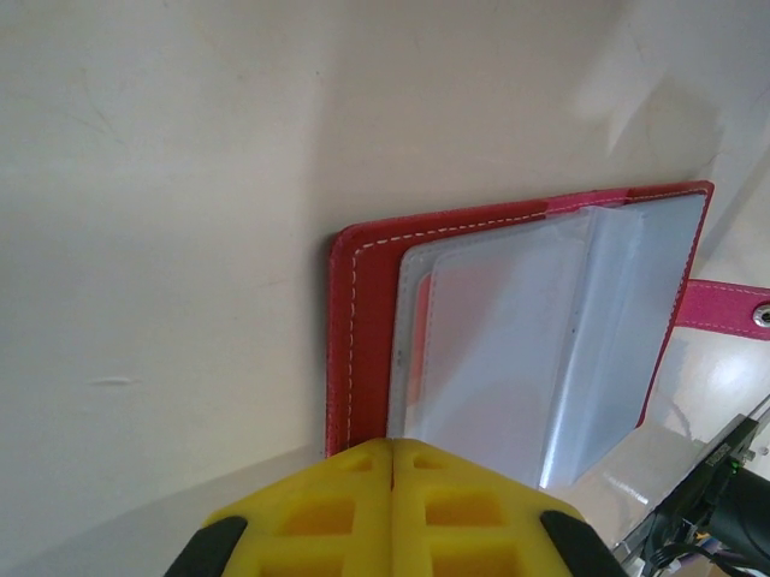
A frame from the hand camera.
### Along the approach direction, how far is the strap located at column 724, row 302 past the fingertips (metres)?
0.104 metres

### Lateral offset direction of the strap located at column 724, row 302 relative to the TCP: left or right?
right

